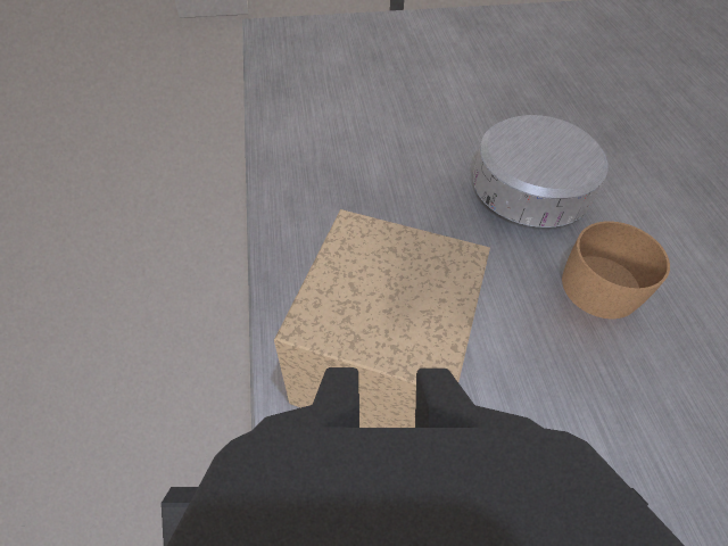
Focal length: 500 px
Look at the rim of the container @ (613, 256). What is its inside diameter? Around 48 millimeters.
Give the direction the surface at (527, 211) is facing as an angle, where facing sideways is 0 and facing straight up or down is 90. Around 0 deg.
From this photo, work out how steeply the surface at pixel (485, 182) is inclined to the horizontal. Around 90 deg.
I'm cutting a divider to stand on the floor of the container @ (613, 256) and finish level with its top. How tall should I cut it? Around 29 millimeters.
